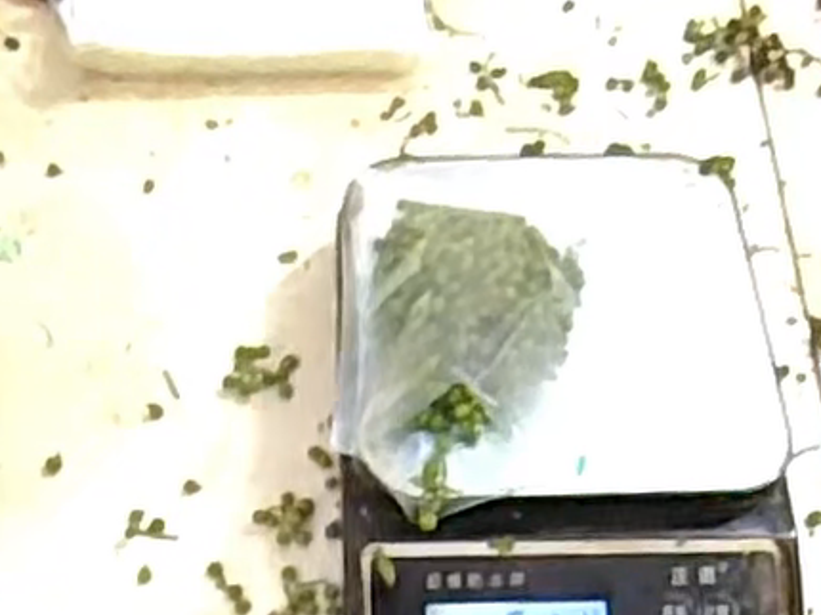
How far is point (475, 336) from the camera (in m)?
0.405
